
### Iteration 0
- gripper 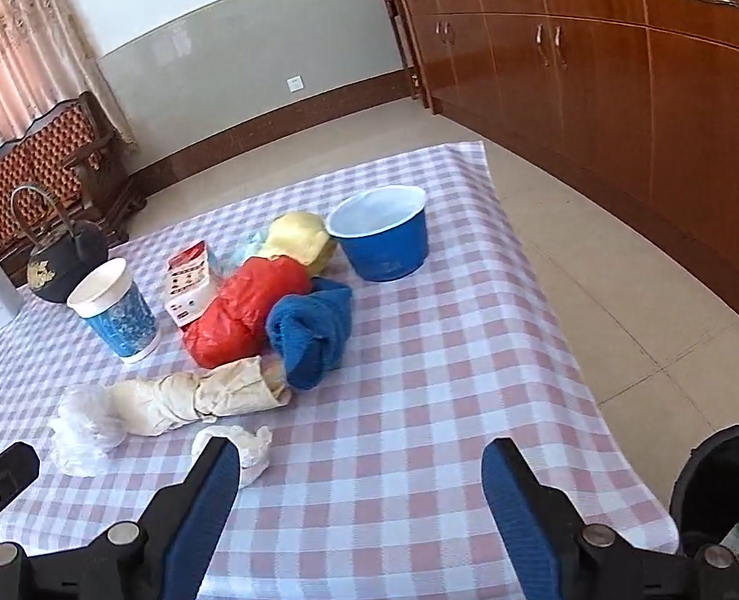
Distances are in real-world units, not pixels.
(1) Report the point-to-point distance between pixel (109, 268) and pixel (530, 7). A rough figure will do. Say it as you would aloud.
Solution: One hundred twenty-seven centimetres.
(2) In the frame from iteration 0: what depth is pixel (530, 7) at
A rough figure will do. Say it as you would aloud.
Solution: One hundred two centimetres.
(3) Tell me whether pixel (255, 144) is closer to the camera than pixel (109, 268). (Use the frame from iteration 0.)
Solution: No.

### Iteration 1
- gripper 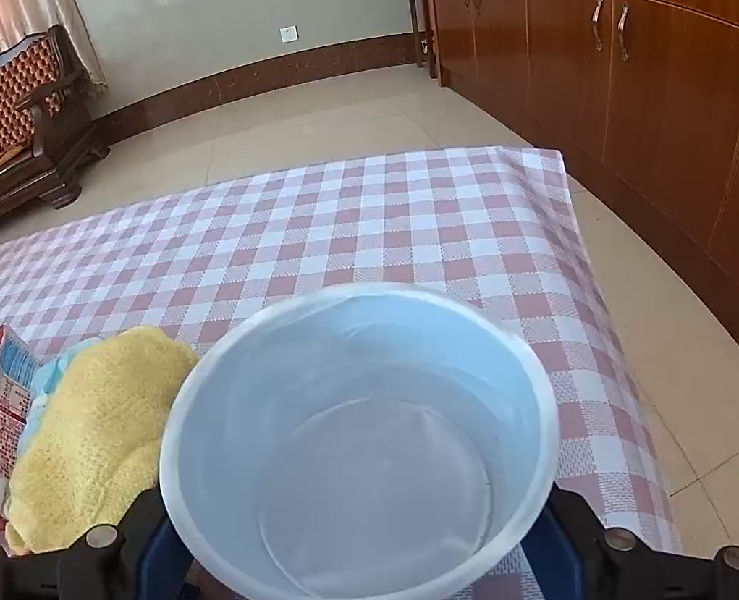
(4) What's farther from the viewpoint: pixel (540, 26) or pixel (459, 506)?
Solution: Pixel (540, 26).
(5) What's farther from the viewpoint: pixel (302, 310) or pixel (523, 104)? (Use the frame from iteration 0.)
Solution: Pixel (523, 104).

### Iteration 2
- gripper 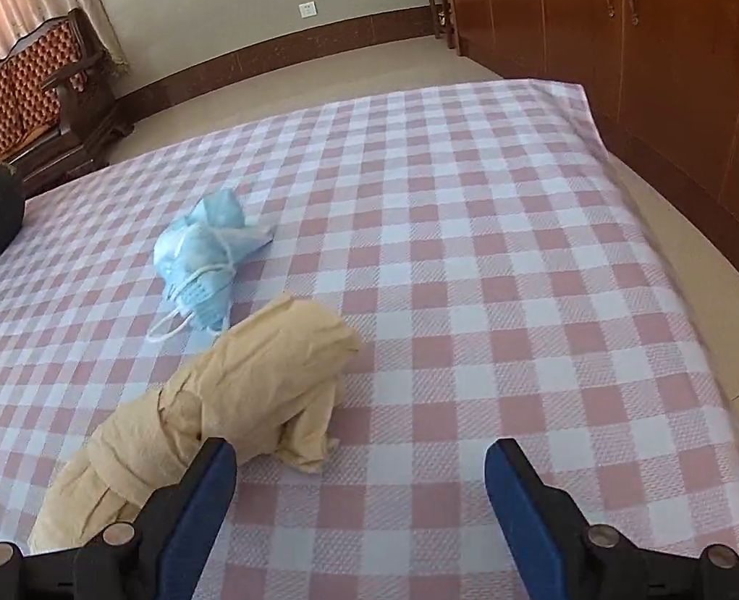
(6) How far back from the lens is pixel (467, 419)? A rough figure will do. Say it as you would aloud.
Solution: Fourteen centimetres.
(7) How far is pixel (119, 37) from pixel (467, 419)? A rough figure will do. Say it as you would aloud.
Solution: Two hundred seventy-three centimetres.
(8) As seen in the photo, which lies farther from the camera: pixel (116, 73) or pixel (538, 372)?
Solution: Pixel (116, 73).

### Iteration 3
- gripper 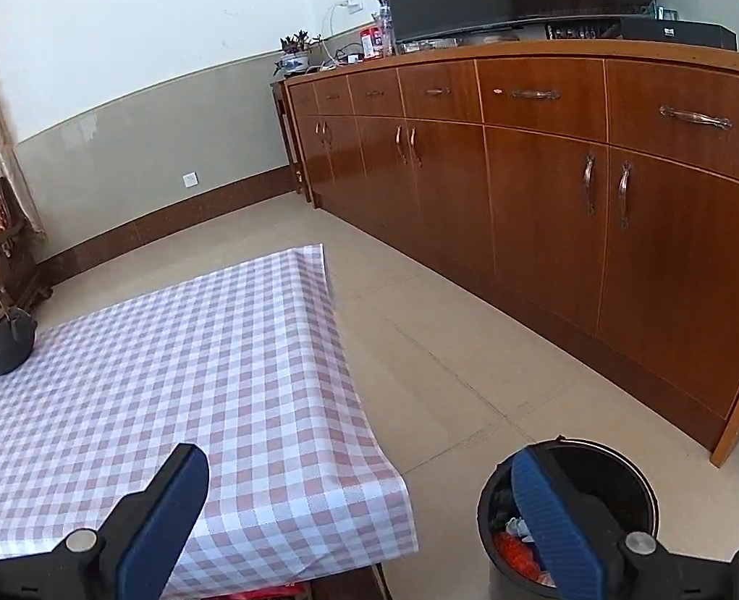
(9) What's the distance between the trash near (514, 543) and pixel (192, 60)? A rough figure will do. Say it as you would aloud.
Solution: Two hundred ninety-three centimetres.
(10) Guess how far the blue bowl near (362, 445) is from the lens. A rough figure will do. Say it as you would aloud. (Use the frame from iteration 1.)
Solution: Twelve centimetres.
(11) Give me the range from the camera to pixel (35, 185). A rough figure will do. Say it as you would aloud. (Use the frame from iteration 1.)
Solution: One hundred fifty-four centimetres.
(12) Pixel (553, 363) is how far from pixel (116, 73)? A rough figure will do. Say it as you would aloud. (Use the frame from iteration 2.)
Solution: Two hundred sixty-nine centimetres.
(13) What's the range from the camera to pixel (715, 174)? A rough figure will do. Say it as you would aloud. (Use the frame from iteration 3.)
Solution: Fifty-five centimetres.
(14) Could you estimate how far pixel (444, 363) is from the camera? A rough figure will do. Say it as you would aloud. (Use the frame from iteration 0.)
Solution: Twenty-eight centimetres.
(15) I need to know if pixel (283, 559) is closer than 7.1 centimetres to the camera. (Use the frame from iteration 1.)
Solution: No.
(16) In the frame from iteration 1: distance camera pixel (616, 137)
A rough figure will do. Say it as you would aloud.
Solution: Eighty-nine centimetres.
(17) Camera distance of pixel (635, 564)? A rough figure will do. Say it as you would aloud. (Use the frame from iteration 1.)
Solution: Six centimetres.
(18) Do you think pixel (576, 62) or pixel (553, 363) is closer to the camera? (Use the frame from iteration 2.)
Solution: Pixel (553, 363).
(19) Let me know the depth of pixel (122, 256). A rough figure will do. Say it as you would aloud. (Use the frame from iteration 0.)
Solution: Sixty-three centimetres.
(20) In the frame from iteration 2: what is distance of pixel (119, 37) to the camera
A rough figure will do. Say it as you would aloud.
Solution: One hundred eighty-nine centimetres.
